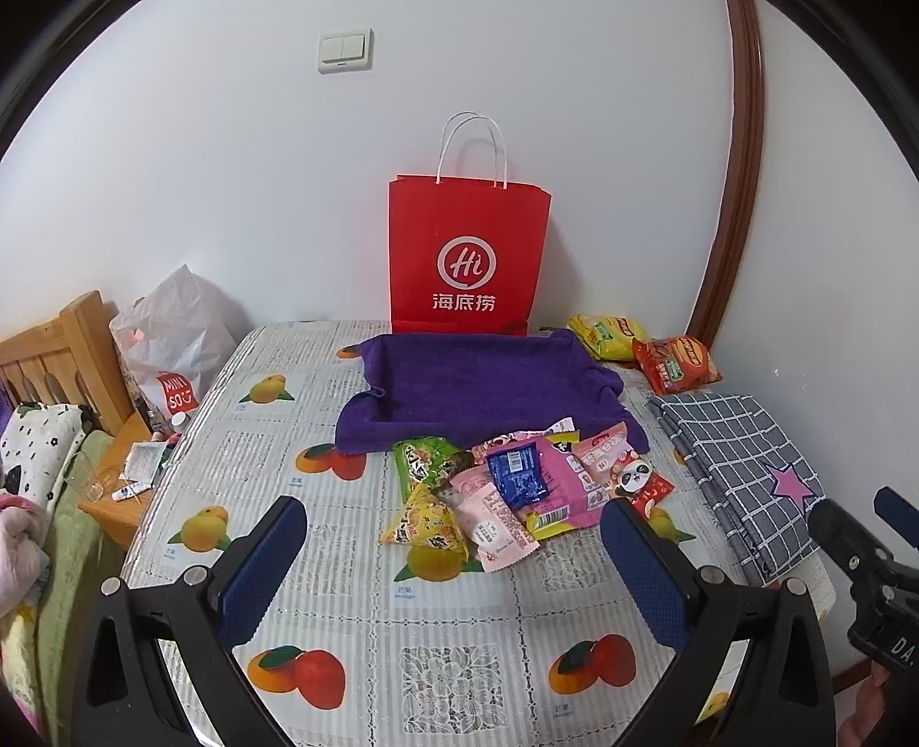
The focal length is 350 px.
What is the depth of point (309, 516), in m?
0.321
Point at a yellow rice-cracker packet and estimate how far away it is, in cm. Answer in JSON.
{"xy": [607, 338], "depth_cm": 57.2}
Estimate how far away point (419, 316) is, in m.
0.543
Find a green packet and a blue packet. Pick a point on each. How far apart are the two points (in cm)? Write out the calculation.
Green packet: pixel (429, 460), depth ≈ 34.7 cm
Blue packet: pixel (515, 468), depth ≈ 33.9 cm
Offset in the image plane ≈ 8.5 cm
Depth offset = 34.7 − 33.9 = 0.8 cm
Distance = √(offset in the image plane² + depth offset²) = √(8.5² + 0.8²) = 8.5 cm
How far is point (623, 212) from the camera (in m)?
0.554
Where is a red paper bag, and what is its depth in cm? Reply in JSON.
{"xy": [464, 239], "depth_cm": 46.4}
